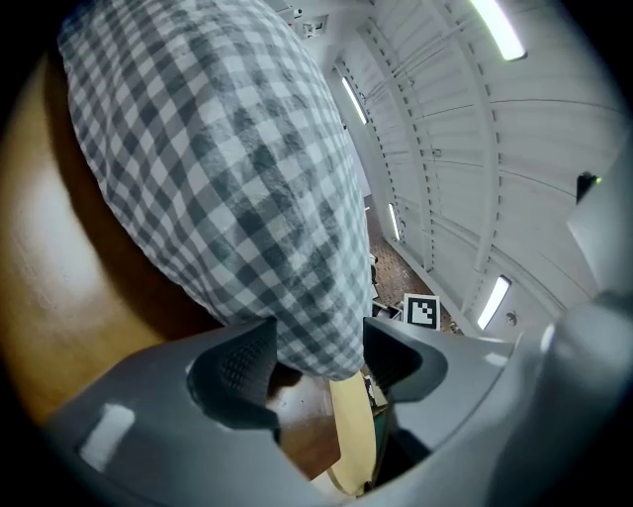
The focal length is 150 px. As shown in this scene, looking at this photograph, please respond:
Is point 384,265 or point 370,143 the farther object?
point 384,265

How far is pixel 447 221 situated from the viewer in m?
2.43

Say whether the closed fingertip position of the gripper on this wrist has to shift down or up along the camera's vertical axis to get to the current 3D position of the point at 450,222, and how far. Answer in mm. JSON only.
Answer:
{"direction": "up", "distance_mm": 562}

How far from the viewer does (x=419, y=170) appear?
7.839 feet

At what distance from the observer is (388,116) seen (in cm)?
234.6

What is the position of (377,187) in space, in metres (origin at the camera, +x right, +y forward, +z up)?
(1.688, 4.111, 1.799)

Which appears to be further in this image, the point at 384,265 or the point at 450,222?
the point at 384,265

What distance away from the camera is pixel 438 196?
2.37 metres

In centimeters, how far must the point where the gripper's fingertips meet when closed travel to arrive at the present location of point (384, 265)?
475.6

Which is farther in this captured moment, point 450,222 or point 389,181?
point 389,181

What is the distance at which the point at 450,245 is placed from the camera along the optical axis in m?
2.59

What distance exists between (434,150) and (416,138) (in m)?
0.42

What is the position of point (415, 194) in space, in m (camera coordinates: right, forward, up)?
(2.220, 3.036, 1.251)

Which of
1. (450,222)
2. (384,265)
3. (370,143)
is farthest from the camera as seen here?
(384,265)

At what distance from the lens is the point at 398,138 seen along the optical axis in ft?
8.29

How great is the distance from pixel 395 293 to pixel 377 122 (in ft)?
13.87

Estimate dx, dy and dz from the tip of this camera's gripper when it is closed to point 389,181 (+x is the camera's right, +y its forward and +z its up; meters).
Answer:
(1.955, 3.746, 1.955)

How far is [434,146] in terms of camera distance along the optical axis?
1.83 metres

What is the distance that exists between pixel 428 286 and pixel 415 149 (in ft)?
10.44

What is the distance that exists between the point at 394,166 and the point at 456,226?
2046 millimetres

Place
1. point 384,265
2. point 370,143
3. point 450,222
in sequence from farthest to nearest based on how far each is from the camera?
point 384,265 > point 370,143 > point 450,222

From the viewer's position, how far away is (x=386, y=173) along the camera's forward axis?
146.47 inches

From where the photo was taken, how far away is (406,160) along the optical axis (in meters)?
2.74

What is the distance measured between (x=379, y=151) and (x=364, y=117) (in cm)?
106.5

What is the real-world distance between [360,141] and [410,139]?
176.7 cm

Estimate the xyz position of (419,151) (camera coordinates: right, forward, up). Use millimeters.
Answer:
(1846, 2189, 1808)
